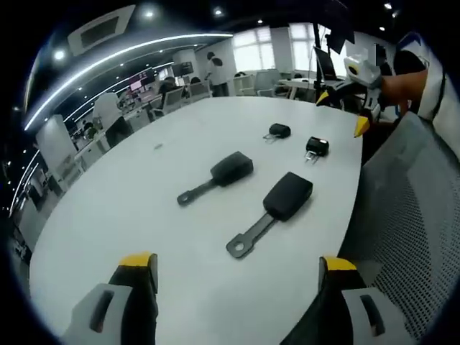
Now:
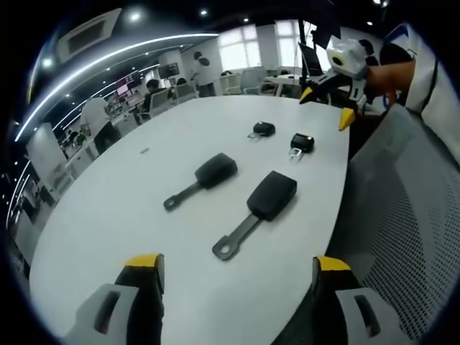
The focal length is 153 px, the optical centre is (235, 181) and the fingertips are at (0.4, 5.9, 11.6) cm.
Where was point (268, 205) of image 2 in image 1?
[284, 205]
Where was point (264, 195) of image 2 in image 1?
[280, 195]
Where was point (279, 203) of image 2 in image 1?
[295, 203]
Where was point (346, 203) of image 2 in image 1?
[357, 209]
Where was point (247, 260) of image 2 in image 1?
[261, 259]
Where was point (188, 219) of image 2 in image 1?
[202, 216]
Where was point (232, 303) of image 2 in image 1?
[243, 301]
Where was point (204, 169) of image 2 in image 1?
[220, 166]
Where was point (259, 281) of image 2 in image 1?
[271, 280]
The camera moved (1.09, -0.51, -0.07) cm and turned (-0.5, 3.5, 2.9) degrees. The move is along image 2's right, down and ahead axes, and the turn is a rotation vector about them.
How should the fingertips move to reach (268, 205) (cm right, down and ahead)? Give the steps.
Match in image 1: (284, 205)
Lens distortion: small
With the camera's turn undone = (284, 205) rotated by (0.5, -3.5, -2.9) degrees = (275, 201)
Shift in x = 275 - 268 = 7 px, too small to triangulate
Estimated depth: about 20.9 cm
Right of the camera = (x - centre x) * depth / focal length = (268 - 235) * 20.9 / 153 = 4.5 cm
Down from the camera = (y - centre y) * depth / focal length = (205 - 181) * 20.9 / 153 = 3.3 cm
Offset = (right, down, depth) - fingertips = (4.5, 3.3, 20.9) - (0.4, 5.9, 11.6) = (4.1, -2.6, 9.3) cm
Is that point where the fingertips would close? no
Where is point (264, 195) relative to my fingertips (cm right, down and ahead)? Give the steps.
Match in image 1: (280, 195)
Lens distortion: small
With the camera's turn undone = (280, 195) rotated by (0.5, -3.5, -2.9) degrees = (271, 191)
Shift in x = 271 - 264 = 7 px, too small to triangulate
Estimated depth: about 21.9 cm
Right of the camera = (x - centre x) * depth / focal length = (264 - 235) * 21.9 / 153 = 4.2 cm
Down from the camera = (y - centre y) * depth / focal length = (195 - 181) * 21.9 / 153 = 2.0 cm
Offset = (right, down, depth) - fingertips = (4.2, 2.0, 21.9) - (0.4, 5.9, 11.6) = (3.8, -3.9, 10.3) cm
Is that point where the fingertips would close? no
